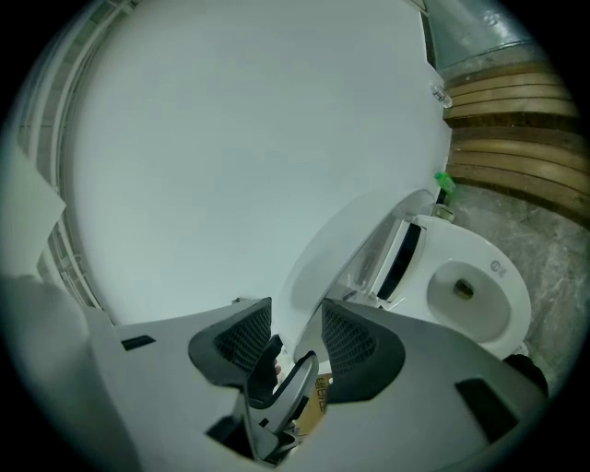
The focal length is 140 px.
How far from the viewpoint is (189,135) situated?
0.377m

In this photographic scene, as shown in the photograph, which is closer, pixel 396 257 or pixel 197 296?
pixel 396 257

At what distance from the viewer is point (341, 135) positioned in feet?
1.490

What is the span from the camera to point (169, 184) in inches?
16.65

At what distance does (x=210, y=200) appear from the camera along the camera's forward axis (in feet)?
1.558

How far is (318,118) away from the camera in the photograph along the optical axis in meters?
0.423

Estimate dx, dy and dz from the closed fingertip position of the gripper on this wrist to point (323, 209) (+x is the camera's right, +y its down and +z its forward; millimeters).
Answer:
(120, -143, 440)

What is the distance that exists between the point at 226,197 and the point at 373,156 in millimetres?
613

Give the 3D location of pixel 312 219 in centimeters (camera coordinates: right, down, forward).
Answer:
(6.9, -4.9, 55.5)

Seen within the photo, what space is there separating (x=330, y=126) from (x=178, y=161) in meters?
0.588

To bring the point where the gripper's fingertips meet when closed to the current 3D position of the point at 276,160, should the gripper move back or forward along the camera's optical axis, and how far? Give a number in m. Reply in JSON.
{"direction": "forward", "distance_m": 0.356}

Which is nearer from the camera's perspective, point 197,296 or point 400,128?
point 400,128

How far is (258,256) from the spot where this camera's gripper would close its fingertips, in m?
0.500

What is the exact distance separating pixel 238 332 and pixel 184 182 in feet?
1.929

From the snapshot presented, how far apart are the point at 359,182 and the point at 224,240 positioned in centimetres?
60.5

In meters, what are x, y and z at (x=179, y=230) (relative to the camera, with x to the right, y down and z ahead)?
(-0.487, -0.005, 0.490)

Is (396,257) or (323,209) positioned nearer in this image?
(396,257)

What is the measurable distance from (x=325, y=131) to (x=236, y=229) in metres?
0.507

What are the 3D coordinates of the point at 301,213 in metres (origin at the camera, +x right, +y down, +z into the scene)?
(0.028, -0.073, 0.541)

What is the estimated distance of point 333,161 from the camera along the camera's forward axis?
0.486 m

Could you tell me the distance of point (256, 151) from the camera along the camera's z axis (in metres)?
0.442

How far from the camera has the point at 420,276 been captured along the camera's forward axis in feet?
1.202

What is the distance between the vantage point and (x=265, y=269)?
0.608 m

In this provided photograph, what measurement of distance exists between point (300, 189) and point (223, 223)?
32.9cm

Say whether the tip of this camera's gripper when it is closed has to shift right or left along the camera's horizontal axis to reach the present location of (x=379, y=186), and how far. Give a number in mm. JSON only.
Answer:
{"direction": "right", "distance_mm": 377}
